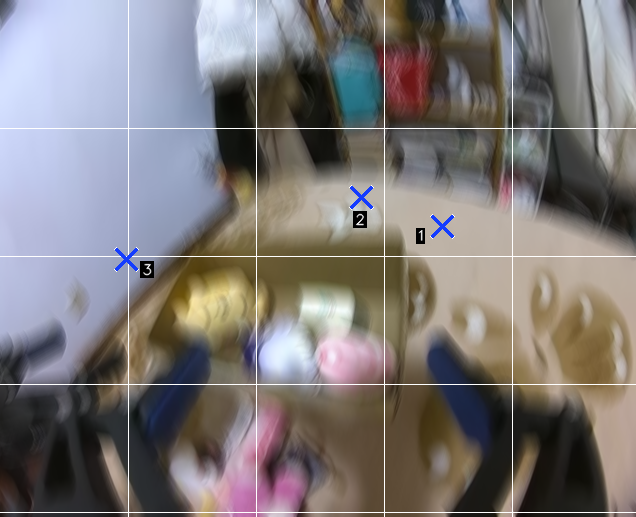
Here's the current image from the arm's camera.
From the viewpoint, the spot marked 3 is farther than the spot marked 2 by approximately 47.8 centimeters.
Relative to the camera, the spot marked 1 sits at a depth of 39.6 centimeters.
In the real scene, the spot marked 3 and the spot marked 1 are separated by 121.2 centimeters, point to point.
